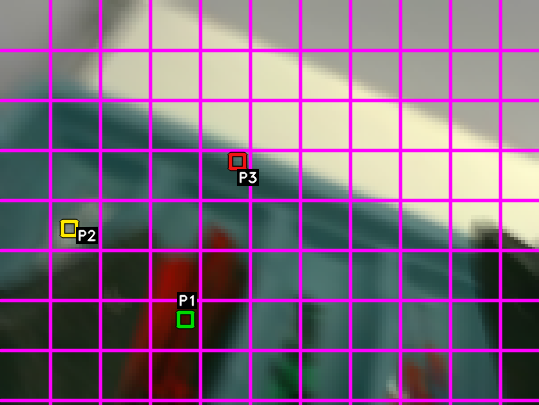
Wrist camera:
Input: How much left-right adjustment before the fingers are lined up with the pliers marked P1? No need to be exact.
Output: 118 millimeters left to line up with the pliers marked P1.
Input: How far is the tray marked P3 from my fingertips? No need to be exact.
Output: Around 351 millimeters, I'd say.
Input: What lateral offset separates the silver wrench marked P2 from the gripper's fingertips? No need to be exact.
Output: That's 236 millimeters left.
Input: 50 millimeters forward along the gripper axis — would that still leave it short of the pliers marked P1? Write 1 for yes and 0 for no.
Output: 1
